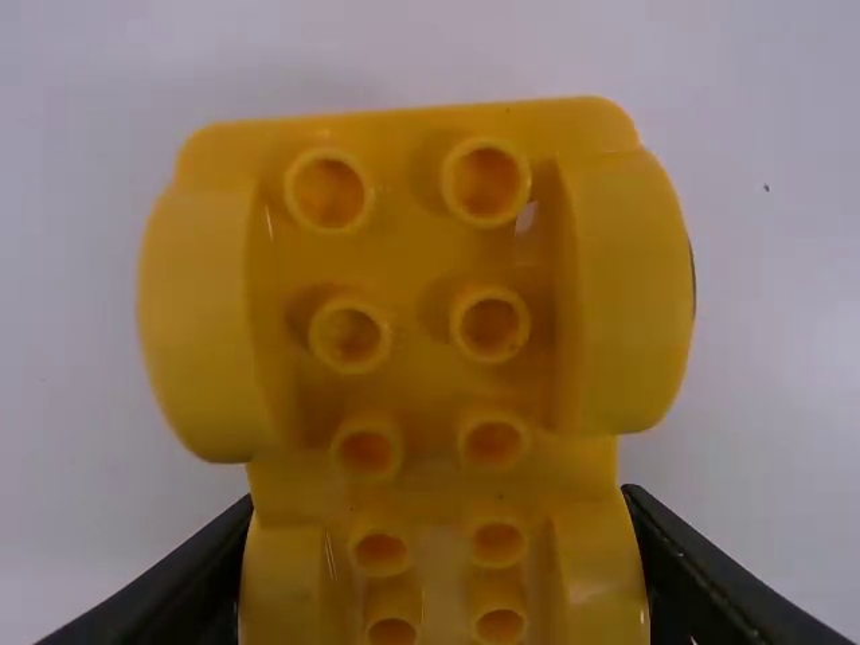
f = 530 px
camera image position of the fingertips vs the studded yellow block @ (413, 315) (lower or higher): lower
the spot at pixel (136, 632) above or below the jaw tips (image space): below
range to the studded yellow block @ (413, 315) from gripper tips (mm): 46
